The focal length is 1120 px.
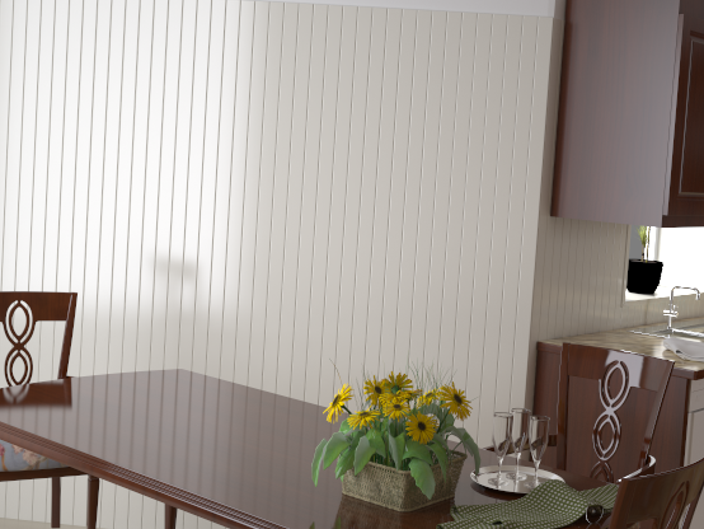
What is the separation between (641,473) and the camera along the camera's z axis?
2.78m

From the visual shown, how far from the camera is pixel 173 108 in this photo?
4073 millimetres

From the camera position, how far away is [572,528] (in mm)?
2107

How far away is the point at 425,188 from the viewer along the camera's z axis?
3924 millimetres

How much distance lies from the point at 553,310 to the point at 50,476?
70.3 inches

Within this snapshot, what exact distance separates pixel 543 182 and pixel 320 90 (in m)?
0.85

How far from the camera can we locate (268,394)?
10.2 feet

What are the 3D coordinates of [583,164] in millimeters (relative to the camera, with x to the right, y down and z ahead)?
(798, -344, 3810)

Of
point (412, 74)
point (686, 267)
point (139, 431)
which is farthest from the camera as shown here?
point (686, 267)

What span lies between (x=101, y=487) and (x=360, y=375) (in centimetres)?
106

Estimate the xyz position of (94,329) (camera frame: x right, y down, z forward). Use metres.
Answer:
(-0.93, 0.24, 4.20)

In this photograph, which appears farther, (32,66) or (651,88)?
(32,66)

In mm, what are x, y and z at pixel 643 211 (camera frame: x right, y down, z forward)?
(967, -175, 3659)

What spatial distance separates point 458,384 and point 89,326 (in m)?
1.36

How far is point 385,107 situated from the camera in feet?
12.9

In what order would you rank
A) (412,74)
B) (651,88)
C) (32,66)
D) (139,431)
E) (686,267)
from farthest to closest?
(686,267)
(32,66)
(412,74)
(651,88)
(139,431)

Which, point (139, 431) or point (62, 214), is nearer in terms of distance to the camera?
point (139, 431)

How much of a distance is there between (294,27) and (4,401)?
1.71 m

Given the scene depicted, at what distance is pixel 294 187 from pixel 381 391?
1.83m

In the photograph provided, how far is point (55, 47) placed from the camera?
13.6 feet

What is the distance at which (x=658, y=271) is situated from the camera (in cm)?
464

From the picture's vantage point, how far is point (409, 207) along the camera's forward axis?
3.94 metres

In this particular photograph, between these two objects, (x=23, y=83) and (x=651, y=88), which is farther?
(x=23, y=83)
